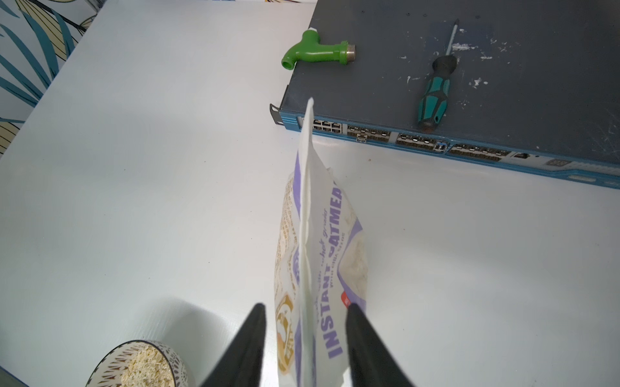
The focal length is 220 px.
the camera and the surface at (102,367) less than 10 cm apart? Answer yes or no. no
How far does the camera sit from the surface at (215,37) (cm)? 45.4
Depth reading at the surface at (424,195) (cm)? 29.0
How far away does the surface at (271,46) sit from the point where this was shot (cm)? 41.9
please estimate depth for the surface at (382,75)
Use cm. 30.3
